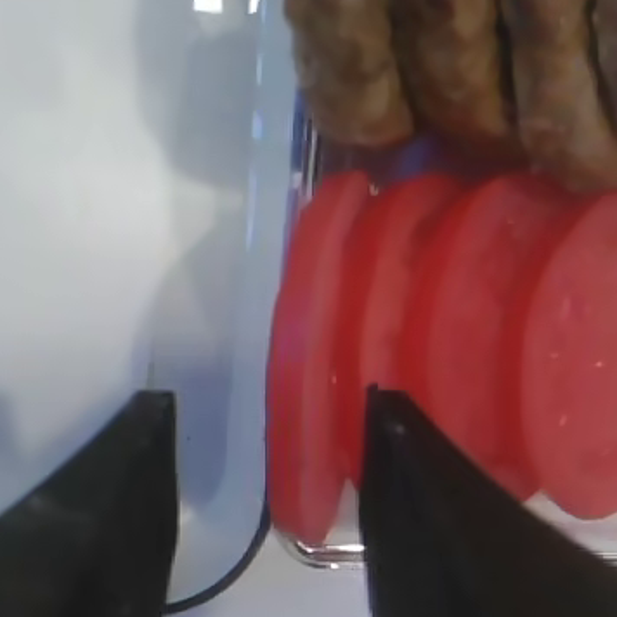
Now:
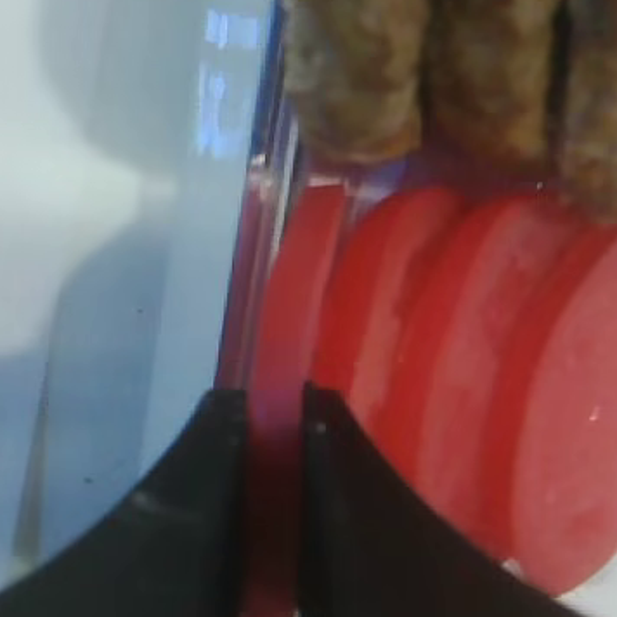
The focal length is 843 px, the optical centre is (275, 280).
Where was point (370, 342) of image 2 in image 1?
[383, 279]
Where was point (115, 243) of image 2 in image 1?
[198, 247]
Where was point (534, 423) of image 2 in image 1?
[537, 355]
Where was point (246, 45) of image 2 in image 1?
[289, 89]
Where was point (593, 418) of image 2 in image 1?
[599, 362]
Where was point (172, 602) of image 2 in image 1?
on the gripper
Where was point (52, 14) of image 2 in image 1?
[144, 79]
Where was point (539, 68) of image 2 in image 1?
[487, 64]
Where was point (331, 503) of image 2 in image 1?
on the gripper
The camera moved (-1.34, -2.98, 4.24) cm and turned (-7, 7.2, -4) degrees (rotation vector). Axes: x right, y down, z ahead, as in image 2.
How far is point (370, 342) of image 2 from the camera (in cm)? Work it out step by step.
In image 1: (383, 279)
Lens distortion: small
Without the rotation = (383, 279) rotated by (7, -7.2, 4) degrees = (280, 180)
Disparity in y = 180 - 342 = -162 px
Pixels from centre = 180 - 280 = -100 px
Depth = (focal length · move down - pixels from centre · move ahead) / disparity = (843 · (-2.98) - (-100) · 4.24) / (-162) = (-2512.14 - (-424)) / (-162) = -2088.14 / (-162) = 12.9 cm
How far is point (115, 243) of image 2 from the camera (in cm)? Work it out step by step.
In image 1: (198, 247)
Lens distortion: small
Without the rotation = (198, 247) rotated by (7, -7.2, 4) degrees = (94, 132)
Disparity in y = 132 - 243 = -111 px
Pixels from centre = 132 - 280 = -148 px
Depth = (focal length · move down - pixels from centre · move ahead) / disparity = (843 · (-2.98) - (-148) · 4.24) / (-111) = (-2512.14 - (-627.52)) / (-111) = -1884.62 / (-111) = 17.0 cm
